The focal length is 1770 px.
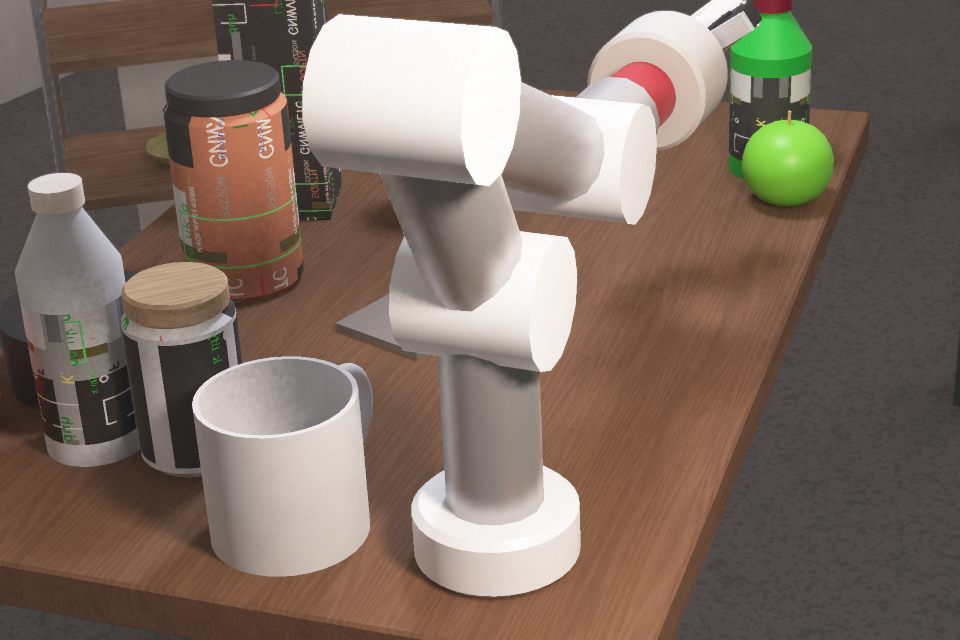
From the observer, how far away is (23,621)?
2495 millimetres

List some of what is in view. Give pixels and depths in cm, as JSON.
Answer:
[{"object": "bottle", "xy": [75, 328], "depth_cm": 101.1}, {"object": "jar", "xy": [175, 355], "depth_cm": 99.3}]

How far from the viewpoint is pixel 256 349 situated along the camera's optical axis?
1.18 m

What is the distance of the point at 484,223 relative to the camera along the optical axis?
80.8 cm

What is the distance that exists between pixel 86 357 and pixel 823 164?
581 millimetres

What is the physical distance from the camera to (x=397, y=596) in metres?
0.92

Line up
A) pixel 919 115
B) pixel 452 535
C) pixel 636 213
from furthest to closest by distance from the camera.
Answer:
pixel 919 115 → pixel 636 213 → pixel 452 535

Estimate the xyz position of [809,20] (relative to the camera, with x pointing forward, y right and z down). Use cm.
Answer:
(474.8, 88.3, -80.3)

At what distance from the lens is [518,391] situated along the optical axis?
88.4 cm

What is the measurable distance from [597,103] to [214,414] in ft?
0.89

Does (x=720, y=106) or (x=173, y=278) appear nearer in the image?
(x=173, y=278)

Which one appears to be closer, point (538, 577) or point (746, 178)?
point (538, 577)

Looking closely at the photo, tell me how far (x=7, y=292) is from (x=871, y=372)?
1.66m

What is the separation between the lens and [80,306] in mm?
1007

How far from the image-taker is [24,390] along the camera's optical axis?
1118 millimetres

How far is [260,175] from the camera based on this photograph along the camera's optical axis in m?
1.20

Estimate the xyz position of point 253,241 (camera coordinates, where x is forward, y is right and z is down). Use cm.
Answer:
(121.7, -15.6, -5.4)

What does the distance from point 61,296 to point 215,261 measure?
0.23 meters
